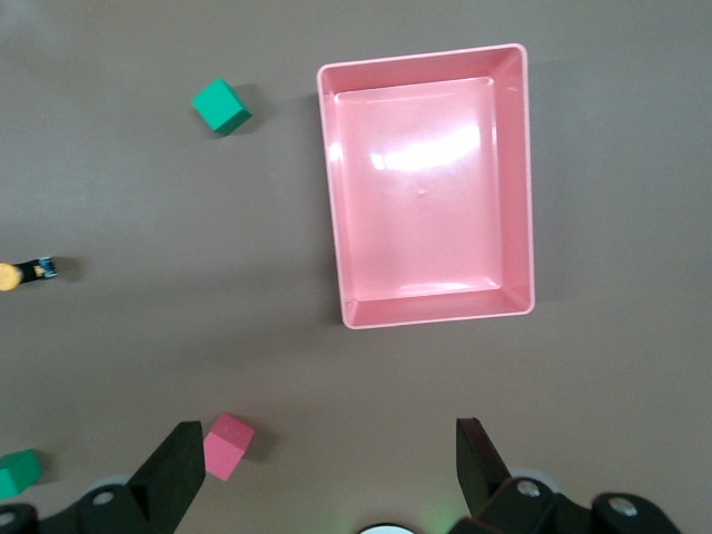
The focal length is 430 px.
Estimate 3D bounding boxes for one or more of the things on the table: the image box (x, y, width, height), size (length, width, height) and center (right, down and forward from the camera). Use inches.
1. green cube: [192, 79, 59, 57], [2.1, 2.1, 2.0], [-6.9, -8.4, 22.8] in
2. pink plastic tray: [317, 44, 217, 284], [12.7, 9.7, 3.5], [3.6, -3.7, 22.4] in

